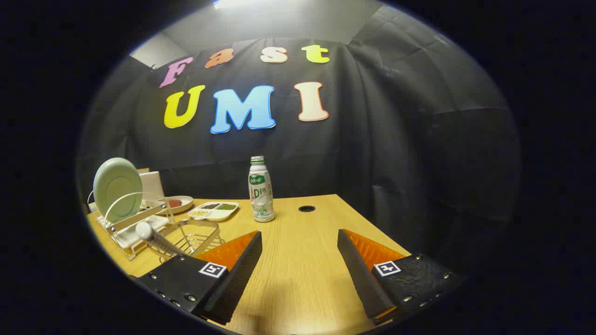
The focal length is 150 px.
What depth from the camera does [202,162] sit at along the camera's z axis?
67.2 centimetres

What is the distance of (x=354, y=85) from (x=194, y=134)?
0.988 m

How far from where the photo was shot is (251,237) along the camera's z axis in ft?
0.417

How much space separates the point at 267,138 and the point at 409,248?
92.1 cm

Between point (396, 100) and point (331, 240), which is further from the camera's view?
point (396, 100)

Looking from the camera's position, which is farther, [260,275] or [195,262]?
[260,275]

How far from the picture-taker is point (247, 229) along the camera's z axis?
0.341 m

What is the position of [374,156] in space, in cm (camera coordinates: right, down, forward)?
(38.1, -10.6, 73.4)

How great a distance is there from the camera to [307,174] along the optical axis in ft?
2.525

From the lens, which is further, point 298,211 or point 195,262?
point 298,211

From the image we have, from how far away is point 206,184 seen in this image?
680mm

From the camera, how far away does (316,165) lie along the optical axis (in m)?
0.773

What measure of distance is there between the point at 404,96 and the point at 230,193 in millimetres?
985

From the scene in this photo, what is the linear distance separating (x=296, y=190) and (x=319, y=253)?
53.6 centimetres

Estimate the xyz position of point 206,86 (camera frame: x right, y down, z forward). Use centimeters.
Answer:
(-57.8, -60.9, 64.4)

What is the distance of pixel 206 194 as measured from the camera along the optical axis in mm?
681

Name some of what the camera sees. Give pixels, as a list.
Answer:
- rack (130, 223)

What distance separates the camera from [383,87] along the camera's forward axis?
57.3cm
